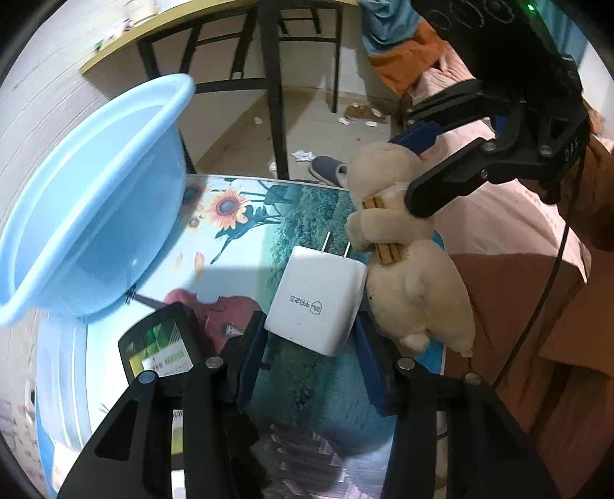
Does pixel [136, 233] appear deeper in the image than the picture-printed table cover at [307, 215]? No.
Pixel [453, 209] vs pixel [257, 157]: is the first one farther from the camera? No.
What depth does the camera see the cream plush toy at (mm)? The cream plush toy is at a depth of 98mm.
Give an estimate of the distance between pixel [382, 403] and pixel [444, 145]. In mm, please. Taking depth into account, pixel [382, 403] and pixel [444, 145] are 646mm apart.
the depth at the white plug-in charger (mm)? The depth of the white plug-in charger is 107mm.
